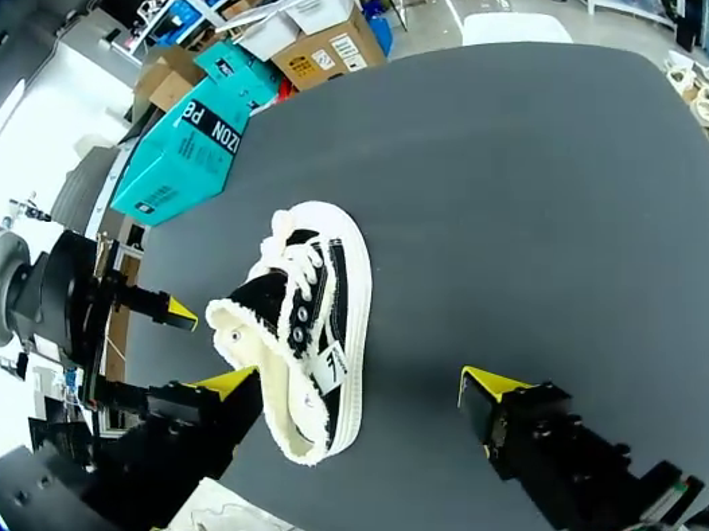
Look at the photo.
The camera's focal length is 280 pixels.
Question: Tell me how far into the scene the spot at (214, 282) sits, measured from the camera. Reply in plain English.
Answer: Its depth is about 0.403 metres.

Question: Tell me how far into the scene the spot at (125, 313) sits, measured from the camera. Reply in plain English.
Answer: Its depth is about 1.055 metres.

Question: Tell me how far into the scene the spot at (386, 30) sits, measured from the camera. Reply in plain English.
Answer: Its depth is about 1.524 metres.

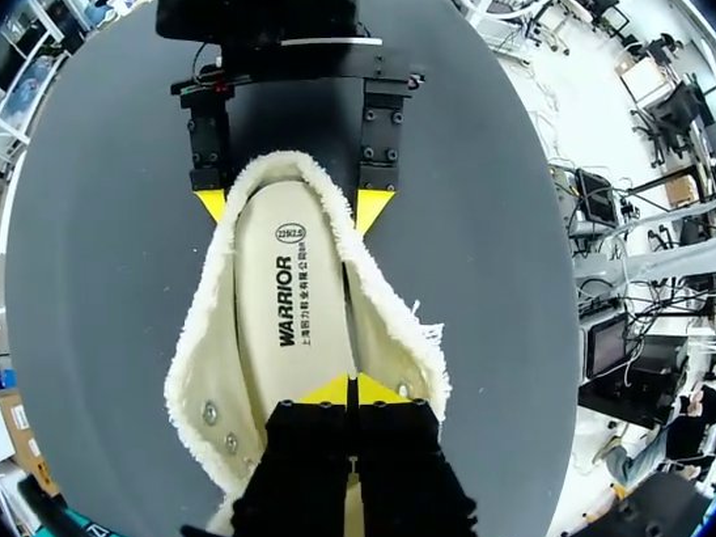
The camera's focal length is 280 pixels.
Question: Tell me how far into the scene the spot at (488, 425) sits, measured from the camera. Reply in plain English.
Answer: Its depth is about 0.174 metres.

Question: Tell me how far into the scene the spot at (250, 219) sits, measured from the camera. Reply in plain English.
Answer: Its depth is about 0.146 metres.

Question: Tell me how far into the scene the spot at (377, 87) sits, measured from the camera. Reply in plain English.
Answer: Its depth is about 0.111 metres.

